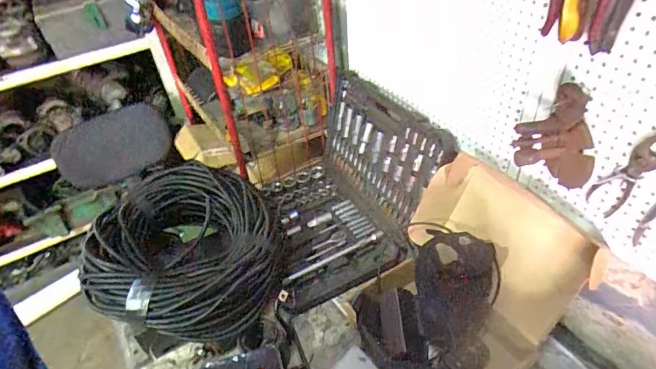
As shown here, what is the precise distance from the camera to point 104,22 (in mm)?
1410

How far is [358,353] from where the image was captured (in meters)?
0.771

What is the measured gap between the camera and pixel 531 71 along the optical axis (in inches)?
23.87

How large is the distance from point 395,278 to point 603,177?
40.5 cm

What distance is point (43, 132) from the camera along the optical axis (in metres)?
1.584

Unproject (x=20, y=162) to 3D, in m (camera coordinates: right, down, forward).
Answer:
(-1.123, -0.079, 1.531)

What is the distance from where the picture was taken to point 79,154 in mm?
1614

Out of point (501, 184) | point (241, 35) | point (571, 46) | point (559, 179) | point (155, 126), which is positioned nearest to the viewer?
point (571, 46)

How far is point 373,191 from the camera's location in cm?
100.0

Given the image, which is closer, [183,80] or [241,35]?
[241,35]

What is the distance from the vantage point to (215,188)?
0.907 metres

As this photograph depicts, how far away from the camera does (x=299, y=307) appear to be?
0.854m

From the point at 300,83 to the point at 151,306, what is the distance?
707 mm

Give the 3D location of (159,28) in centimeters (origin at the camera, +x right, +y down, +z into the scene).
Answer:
(-55.9, -51.7, 138.7)

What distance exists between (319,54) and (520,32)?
641mm

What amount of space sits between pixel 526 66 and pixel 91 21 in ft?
4.688

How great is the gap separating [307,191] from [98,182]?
103.0 cm

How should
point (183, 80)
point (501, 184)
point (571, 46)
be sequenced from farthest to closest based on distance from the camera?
point (183, 80), point (501, 184), point (571, 46)

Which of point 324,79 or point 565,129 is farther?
point 324,79

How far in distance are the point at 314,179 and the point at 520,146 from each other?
0.614m

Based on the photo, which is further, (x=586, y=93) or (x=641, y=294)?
(x=641, y=294)

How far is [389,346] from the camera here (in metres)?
0.762

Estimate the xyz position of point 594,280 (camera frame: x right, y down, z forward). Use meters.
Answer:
(0.382, 0.138, 0.601)
